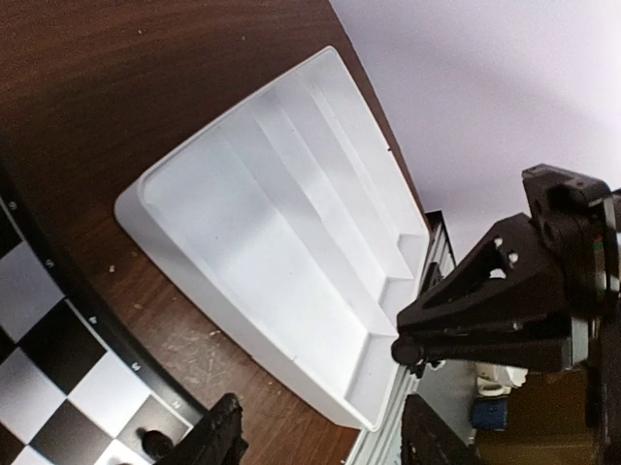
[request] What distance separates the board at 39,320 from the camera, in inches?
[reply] about 4.1 in
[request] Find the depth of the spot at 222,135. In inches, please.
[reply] about 8.7 in
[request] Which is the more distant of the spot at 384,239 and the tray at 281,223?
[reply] the spot at 384,239
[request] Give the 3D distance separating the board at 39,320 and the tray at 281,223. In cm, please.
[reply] about 18.6 cm
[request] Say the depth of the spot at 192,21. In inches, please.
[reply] about 8.2 in
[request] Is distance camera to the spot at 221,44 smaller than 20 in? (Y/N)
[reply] Y
